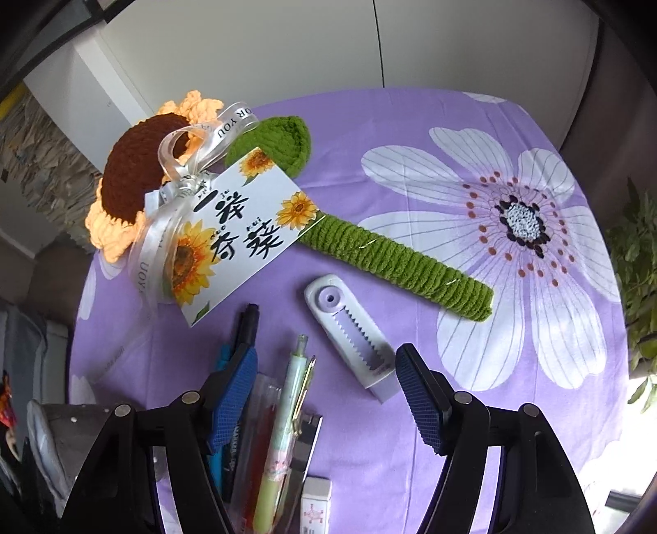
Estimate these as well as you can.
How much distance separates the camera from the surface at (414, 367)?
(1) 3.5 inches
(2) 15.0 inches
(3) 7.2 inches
1
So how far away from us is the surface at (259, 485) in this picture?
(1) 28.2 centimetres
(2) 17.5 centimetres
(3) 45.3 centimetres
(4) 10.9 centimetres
4
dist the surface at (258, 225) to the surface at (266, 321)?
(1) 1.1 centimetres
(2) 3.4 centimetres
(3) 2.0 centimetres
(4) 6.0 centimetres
4
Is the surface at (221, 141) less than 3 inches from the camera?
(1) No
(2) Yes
1
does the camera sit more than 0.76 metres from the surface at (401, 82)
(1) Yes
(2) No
2
